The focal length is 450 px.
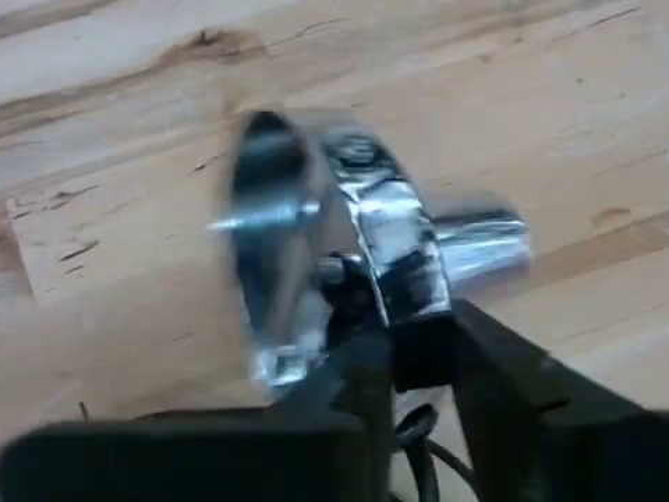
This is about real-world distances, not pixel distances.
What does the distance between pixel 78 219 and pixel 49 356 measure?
0.05 meters

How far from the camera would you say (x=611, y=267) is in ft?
0.59

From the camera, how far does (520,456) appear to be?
0.06m

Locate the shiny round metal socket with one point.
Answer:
[332,251]

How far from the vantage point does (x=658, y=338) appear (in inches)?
6.97

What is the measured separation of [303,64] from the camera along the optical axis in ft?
0.61

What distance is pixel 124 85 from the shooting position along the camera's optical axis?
188 mm

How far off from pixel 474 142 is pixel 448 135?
11mm

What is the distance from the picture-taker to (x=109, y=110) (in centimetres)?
18.7

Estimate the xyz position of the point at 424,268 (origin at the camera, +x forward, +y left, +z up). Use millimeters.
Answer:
(97, -20, -4)

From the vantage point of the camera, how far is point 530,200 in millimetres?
182

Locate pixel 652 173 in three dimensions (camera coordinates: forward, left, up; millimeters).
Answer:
(181, -137, 33)

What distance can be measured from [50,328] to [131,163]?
70 mm

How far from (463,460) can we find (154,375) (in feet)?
0.41

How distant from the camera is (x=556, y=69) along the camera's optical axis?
0.18m
